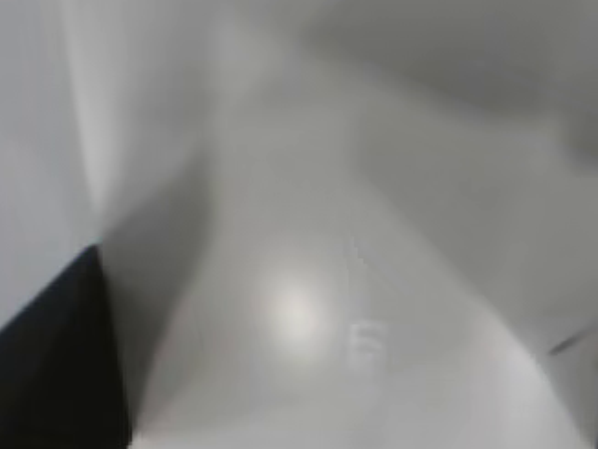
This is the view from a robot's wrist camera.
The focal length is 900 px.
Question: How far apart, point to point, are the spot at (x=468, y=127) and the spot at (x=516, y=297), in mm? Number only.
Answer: 23

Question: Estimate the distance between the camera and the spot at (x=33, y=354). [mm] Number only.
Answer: 94

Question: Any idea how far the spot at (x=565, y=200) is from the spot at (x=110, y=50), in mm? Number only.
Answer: 54

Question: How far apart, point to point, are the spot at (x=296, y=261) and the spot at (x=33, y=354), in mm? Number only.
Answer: 30

